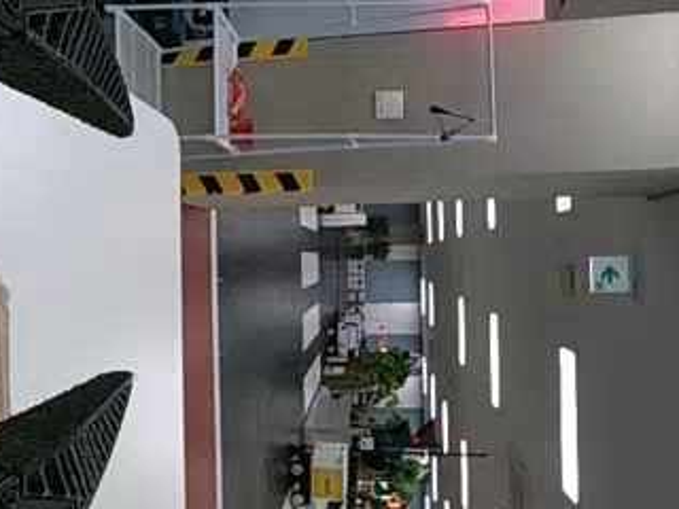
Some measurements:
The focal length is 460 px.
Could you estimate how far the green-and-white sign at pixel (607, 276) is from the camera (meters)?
about 2.94 meters
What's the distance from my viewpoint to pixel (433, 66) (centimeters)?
about 210 centimeters
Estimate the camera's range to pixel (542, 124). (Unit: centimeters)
about 205 centimeters
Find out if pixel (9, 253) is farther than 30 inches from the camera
no
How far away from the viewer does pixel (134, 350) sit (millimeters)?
about 527 millimeters
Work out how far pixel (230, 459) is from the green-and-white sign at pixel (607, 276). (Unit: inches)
about 117 inches
